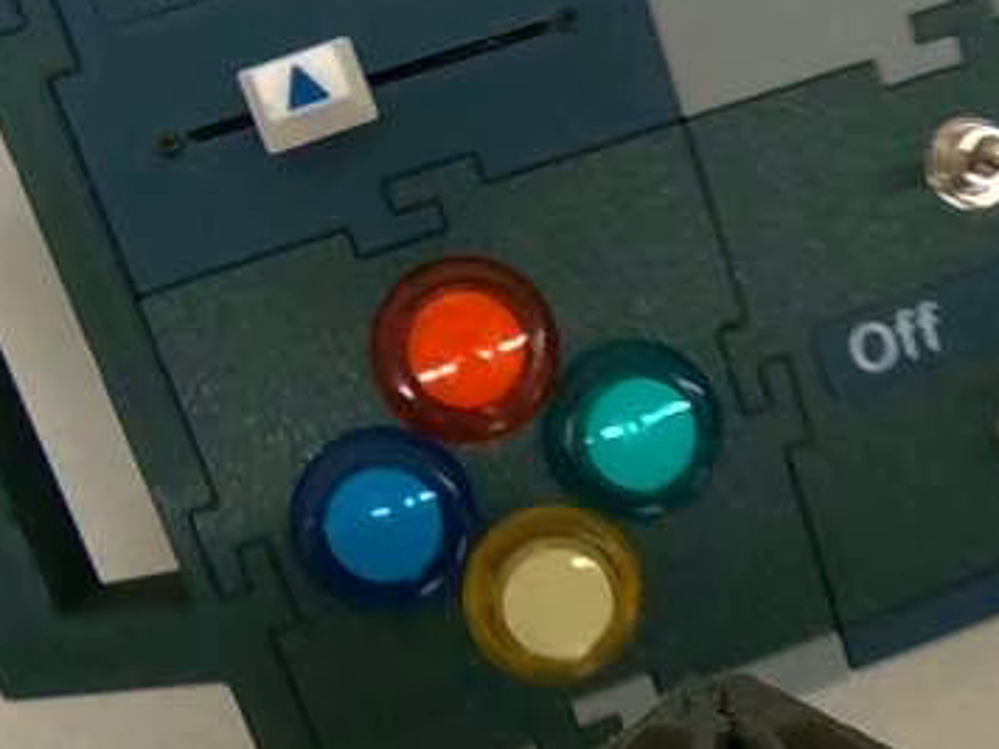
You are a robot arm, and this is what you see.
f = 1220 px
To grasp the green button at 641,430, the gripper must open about 2.1 centimetres.
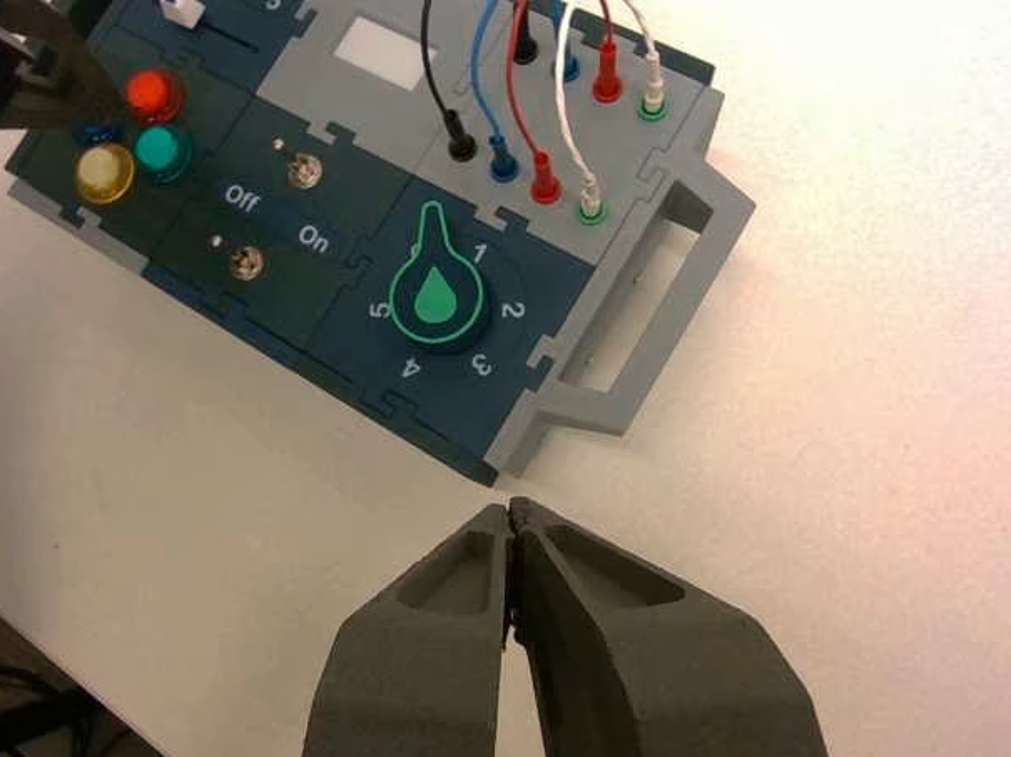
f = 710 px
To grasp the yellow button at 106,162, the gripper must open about 2.9 centimetres.
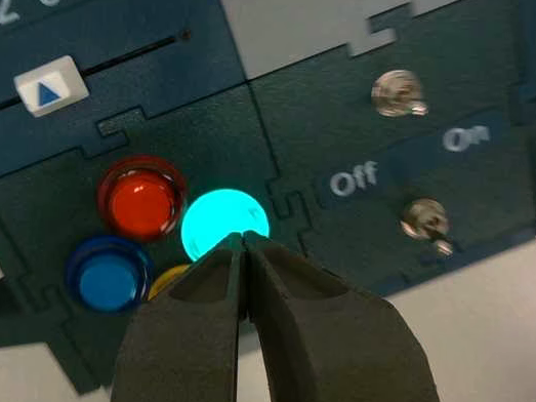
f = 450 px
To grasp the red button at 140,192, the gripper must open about 2.9 centimetres.
